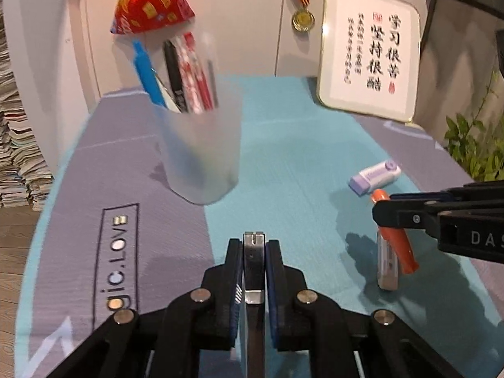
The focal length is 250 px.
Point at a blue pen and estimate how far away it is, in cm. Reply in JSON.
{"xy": [141, 62], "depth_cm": 15.0}
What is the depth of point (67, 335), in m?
0.12
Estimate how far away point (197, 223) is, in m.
0.21
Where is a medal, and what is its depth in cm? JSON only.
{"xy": [302, 19], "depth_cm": 56.4}
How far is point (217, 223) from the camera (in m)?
0.21
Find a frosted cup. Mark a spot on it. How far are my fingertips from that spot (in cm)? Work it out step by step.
Where the fingertips would meet: pixel (256, 249), depth ≈ 13.1 cm
Frosted cup: pixel (200, 146), depth ≈ 18.4 cm
Forward = object depth - fingertip depth = 18.4 - 13.1 = 5.3 cm
Right of the fingertips ≈ -4.3 cm
Down from the fingertips ≈ -6.3 cm
Total distance = √(forward² + right² + down²) = √(5.3² + (-4.3)² + (-6.3)²) = 9.3 cm
